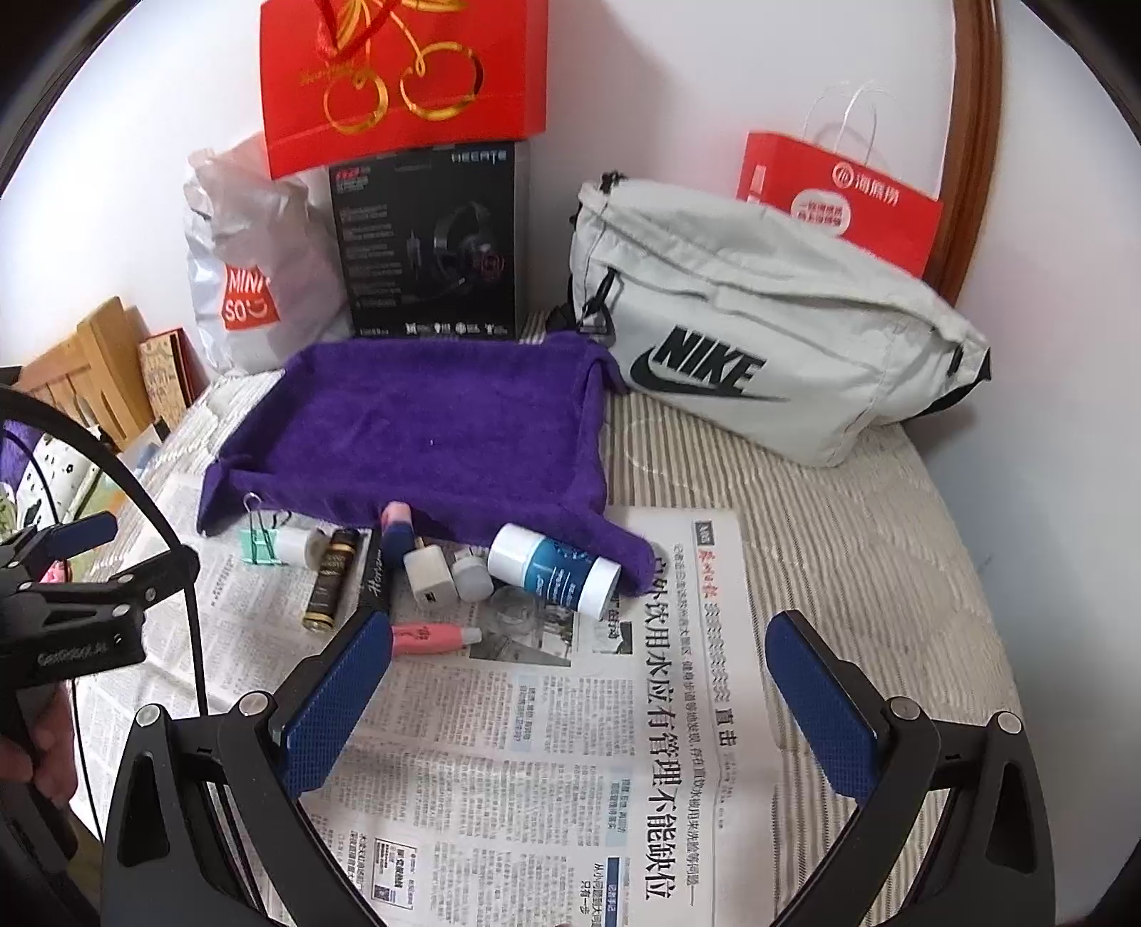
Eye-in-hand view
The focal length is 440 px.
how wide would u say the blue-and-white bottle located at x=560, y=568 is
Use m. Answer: Approximately 0.034m.
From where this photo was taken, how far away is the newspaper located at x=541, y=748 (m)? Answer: The newspaper located at x=541, y=748 sits about 0.200m away.
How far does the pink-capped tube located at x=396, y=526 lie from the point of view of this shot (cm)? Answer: Around 25.2cm.
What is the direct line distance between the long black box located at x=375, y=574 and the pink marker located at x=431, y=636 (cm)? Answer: Around 6.2cm, point to point.
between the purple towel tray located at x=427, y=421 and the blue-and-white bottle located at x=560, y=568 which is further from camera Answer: It's the purple towel tray.
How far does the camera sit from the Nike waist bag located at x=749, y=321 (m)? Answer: About 0.320m.
